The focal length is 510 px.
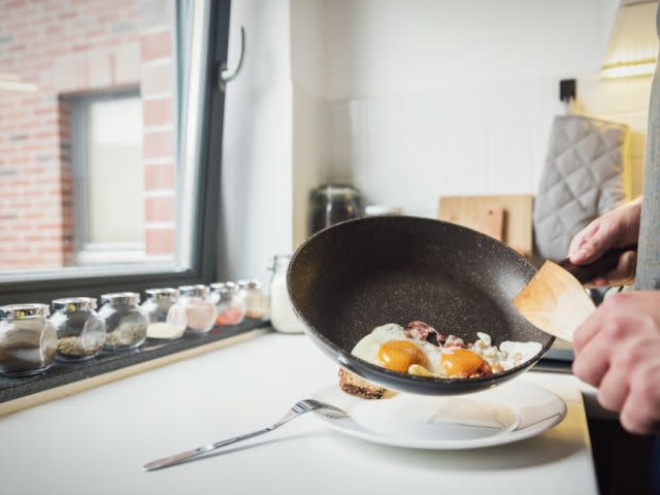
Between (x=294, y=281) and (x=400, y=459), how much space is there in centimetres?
26

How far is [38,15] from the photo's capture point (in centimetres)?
114

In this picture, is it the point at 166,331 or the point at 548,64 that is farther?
the point at 548,64

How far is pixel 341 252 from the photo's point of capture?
0.78 m

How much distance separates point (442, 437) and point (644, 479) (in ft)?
2.37

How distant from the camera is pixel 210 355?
1.12 m

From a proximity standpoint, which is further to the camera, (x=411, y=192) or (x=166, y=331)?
(x=411, y=192)

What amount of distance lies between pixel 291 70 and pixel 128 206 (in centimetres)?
64

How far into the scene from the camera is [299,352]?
3.74 ft

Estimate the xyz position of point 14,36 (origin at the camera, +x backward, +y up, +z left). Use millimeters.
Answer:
(-1074, 427, 636)

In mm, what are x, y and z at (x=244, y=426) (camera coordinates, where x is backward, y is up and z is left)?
(-662, -231, 109)

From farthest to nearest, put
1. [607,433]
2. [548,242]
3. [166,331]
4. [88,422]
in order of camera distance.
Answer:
[548,242], [166,331], [607,433], [88,422]

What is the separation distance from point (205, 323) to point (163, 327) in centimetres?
11

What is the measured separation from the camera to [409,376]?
48 centimetres

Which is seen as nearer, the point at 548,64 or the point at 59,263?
the point at 59,263

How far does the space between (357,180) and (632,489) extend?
121 cm

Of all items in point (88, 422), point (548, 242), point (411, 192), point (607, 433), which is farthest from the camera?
point (411, 192)

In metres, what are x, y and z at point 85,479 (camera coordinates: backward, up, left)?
(-0.52, -0.23, 0.24)

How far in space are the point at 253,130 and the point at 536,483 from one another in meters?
1.37

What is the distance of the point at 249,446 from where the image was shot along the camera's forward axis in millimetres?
591

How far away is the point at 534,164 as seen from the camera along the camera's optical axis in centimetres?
157

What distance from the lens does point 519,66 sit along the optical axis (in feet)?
5.26

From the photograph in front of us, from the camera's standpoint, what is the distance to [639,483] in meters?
0.99
